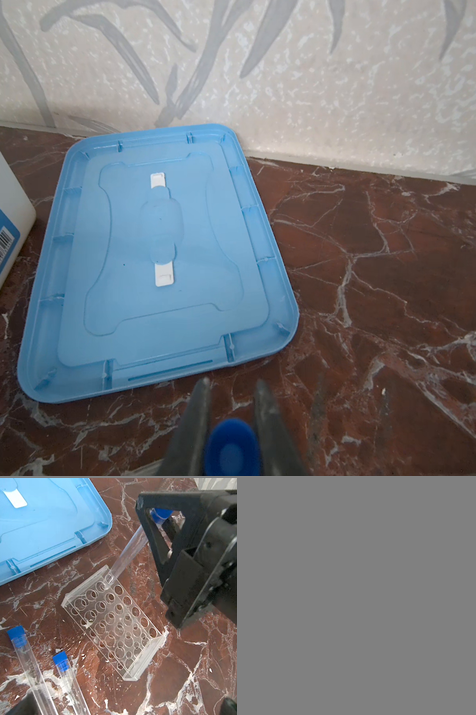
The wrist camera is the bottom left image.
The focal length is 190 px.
the marble table @ column 193, row 667 depth from viewpoint	32 cm
viewer distance to pixel column 189, row 594	10 cm
pixel column 174, row 698 depth	29 cm
estimated depth of pixel column 121, row 533	35 cm
pixel column 47, row 628 observed depth	24 cm
camera-to-pixel column 165, row 667 distance	30 cm
less depth (pixel column 162, row 553 vs pixel column 96, row 633)	pixel column 162, row 553
the marble table @ column 193, row 667 to pixel column 189, row 594 dist	27 cm
